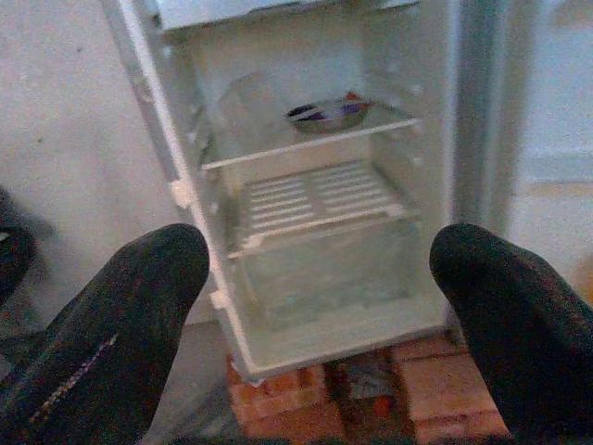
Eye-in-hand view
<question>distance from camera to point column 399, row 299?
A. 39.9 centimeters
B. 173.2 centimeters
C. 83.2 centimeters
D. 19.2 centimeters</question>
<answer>C. 83.2 centimeters</answer>
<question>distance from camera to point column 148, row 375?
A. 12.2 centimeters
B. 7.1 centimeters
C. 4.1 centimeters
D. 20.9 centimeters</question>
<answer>B. 7.1 centimeters</answer>
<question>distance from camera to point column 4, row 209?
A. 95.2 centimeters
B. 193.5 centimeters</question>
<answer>A. 95.2 centimeters</answer>
